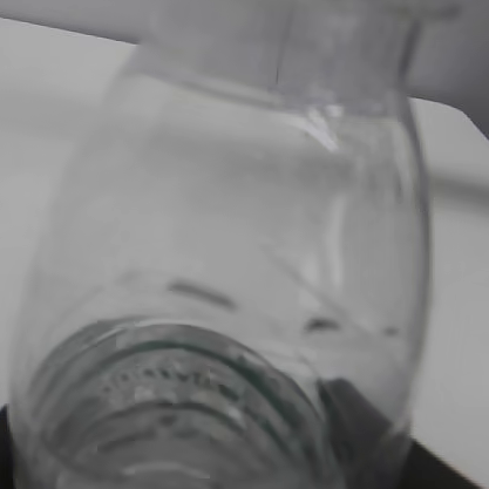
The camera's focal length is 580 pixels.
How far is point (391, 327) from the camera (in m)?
0.271
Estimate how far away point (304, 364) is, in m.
0.240
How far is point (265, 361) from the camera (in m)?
0.231
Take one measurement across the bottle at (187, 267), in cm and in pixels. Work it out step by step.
Physical span ~ 20.1 cm
Edge pixels: (36, 254), (427, 288)
Apparent span = sqrt((427 - 36)**2 + (288 - 254)**2) = 392 px
